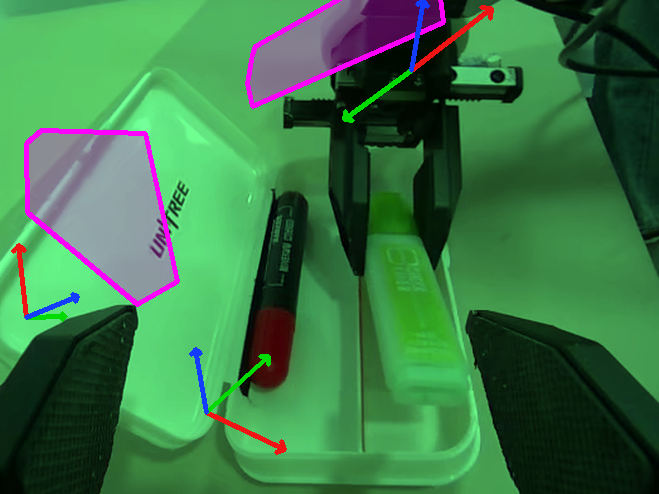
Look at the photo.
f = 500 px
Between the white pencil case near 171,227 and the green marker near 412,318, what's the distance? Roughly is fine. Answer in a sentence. It's about 11 centimetres.
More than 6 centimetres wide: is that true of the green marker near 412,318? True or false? False
